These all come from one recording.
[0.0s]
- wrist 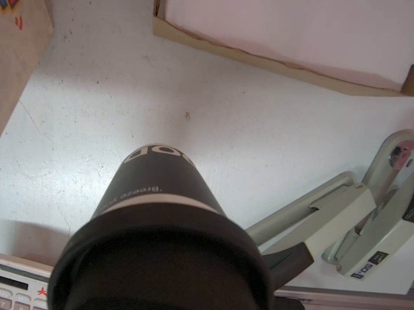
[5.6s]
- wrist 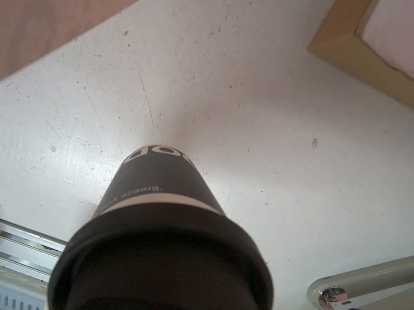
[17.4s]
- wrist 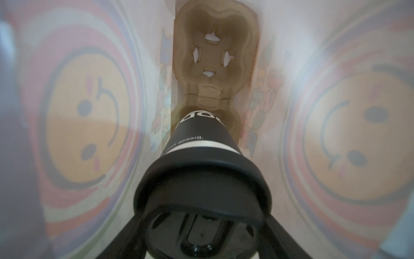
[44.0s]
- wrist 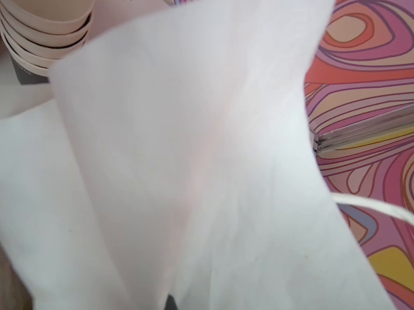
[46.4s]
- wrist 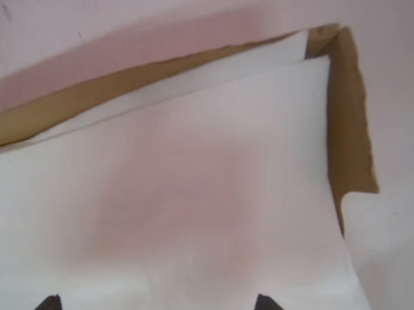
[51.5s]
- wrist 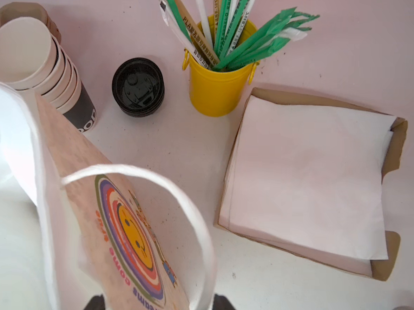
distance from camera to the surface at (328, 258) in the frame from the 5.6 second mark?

The surface at (328, 258) in the frame from the 5.6 second mark sits about 279 millimetres away.

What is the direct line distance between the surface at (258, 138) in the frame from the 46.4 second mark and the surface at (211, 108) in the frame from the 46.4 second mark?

About 26 millimetres apart.

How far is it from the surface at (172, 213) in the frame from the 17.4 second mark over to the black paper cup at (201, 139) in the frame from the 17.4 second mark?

Roughly 47 millimetres in a straight line.

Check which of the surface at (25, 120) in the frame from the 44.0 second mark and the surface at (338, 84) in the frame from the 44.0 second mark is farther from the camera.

It's the surface at (338, 84) in the frame from the 44.0 second mark.

